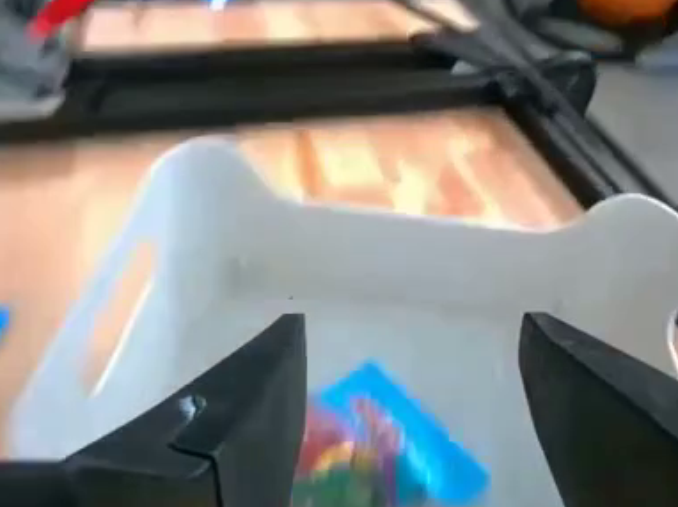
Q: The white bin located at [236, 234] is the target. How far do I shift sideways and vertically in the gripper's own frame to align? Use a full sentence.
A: Move the gripper 0.06 metres to the left and 0.02 metres down.
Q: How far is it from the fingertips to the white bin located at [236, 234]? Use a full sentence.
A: Measured at the fingertips, my distance to the white bin located at [236, 234] is 0.14 metres.
